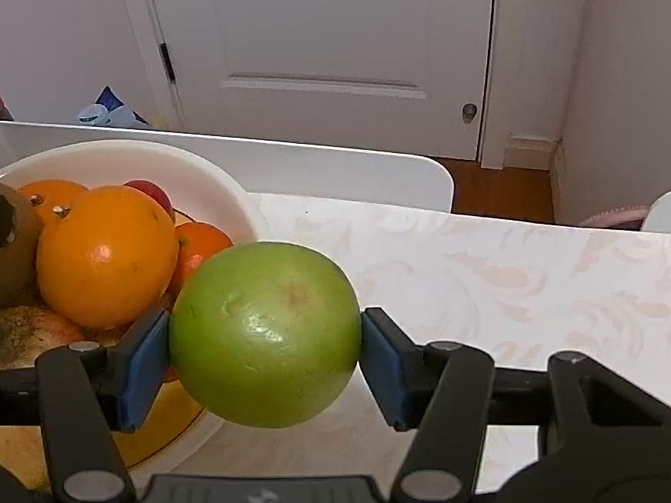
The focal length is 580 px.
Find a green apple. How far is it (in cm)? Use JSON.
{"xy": [267, 316], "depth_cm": 12.0}
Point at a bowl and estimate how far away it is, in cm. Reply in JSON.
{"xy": [198, 188], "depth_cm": 28.8}
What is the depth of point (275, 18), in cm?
124.4
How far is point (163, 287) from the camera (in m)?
0.220
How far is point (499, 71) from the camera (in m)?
1.159
